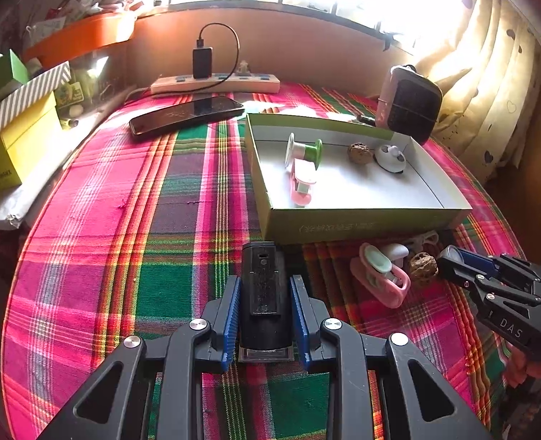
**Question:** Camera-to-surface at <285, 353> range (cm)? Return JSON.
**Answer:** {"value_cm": 9.1}

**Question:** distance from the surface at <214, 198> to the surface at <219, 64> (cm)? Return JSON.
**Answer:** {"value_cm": 46.7}

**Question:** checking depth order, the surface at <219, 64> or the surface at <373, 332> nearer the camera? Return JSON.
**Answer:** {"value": "surface at <373, 332>"}

